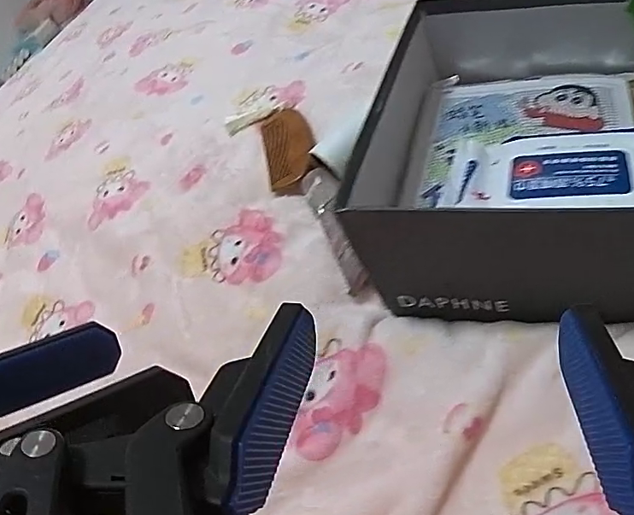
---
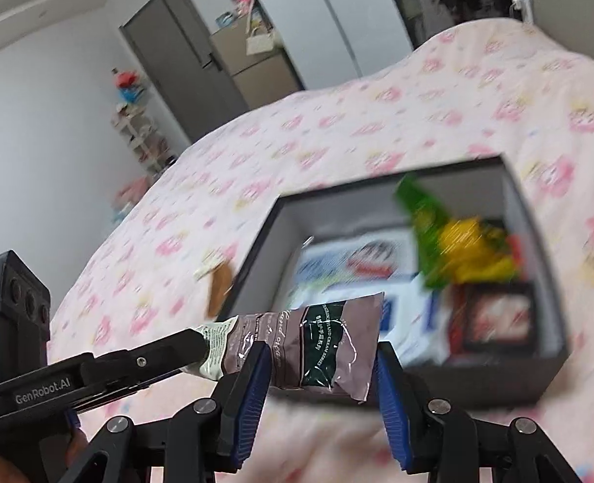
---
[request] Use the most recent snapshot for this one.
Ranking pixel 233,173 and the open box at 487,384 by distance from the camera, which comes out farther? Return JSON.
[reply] {"result": "pixel 233,173"}
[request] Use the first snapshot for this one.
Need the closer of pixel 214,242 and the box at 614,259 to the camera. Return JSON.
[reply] {"result": "box at 614,259"}
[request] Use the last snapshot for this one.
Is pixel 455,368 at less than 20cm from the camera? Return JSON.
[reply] {"result": true}
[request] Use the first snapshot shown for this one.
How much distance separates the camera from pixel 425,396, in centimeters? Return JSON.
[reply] {"result_cm": 30.2}
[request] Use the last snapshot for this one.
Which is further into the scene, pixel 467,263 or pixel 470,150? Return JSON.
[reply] {"result": "pixel 470,150"}
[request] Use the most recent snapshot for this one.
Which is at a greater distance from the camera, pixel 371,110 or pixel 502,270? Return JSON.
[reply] {"result": "pixel 371,110"}
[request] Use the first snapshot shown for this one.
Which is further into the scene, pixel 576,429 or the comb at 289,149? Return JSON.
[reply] {"result": "comb at 289,149"}
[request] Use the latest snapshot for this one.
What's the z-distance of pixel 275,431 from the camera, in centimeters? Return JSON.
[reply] {"result_cm": 26.6}
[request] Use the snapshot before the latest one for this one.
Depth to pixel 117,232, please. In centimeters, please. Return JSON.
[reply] {"result_cm": 51.3}
